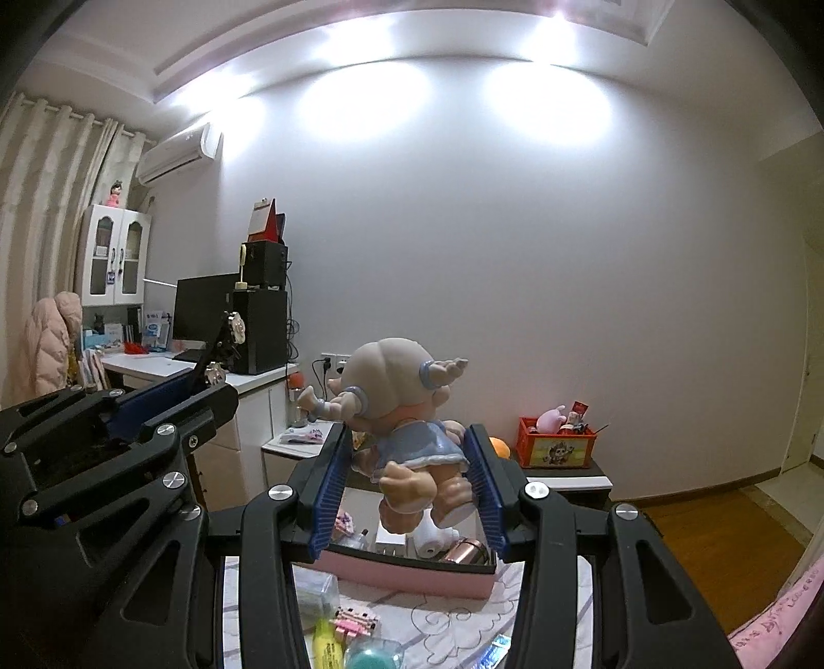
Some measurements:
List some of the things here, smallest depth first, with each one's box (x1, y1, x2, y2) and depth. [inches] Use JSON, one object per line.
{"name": "clear plastic container", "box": [293, 566, 340, 624], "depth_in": 9.0}
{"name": "red storage box", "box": [515, 417, 596, 468], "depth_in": 46.2}
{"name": "pink plush toy", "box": [536, 405, 566, 434], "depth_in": 47.1}
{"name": "black computer tower", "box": [243, 240, 288, 289], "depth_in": 48.2}
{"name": "black computer tower", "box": [232, 288, 288, 375], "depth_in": 49.5}
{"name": "white air conditioner", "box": [136, 122, 221, 186], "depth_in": 53.4}
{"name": "black monitor", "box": [173, 273, 238, 343], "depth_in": 55.9}

